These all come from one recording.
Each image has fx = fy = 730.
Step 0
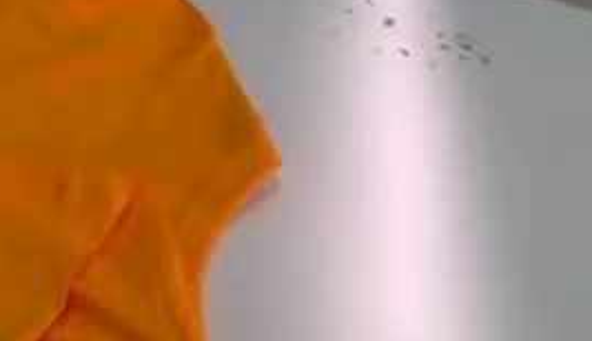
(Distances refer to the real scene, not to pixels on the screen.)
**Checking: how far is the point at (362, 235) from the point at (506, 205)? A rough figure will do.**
Estimated: 10 cm.

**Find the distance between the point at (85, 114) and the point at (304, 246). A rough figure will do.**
Best guess: 12 cm.

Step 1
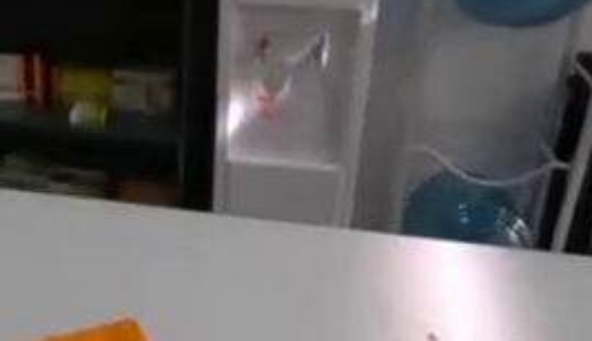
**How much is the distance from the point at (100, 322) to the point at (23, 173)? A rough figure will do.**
155 cm or so.

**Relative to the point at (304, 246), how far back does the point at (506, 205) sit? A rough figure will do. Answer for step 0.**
It's 7 cm deeper.

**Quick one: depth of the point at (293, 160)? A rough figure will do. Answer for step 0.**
Roughly 37 cm.

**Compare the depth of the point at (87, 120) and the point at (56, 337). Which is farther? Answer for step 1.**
Probably the point at (87, 120).

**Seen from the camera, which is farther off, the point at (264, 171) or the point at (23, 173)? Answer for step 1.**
The point at (23, 173) lies farther out.

